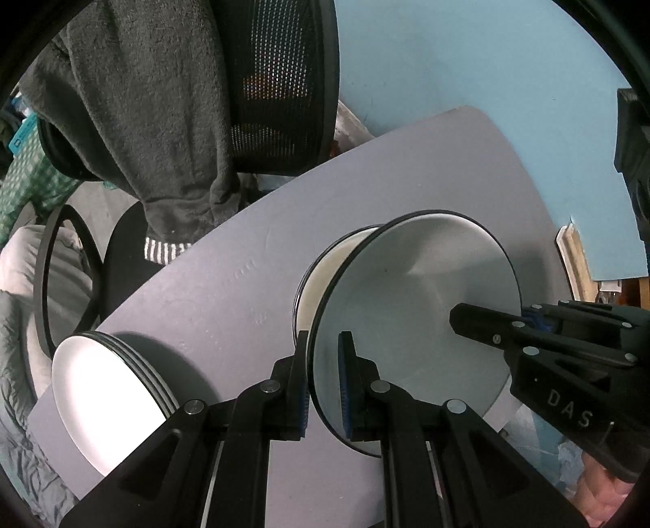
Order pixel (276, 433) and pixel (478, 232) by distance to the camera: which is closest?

pixel (276, 433)

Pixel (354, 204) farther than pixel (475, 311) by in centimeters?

10.1

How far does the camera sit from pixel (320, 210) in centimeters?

20.5

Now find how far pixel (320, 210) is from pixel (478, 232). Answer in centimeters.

13.5

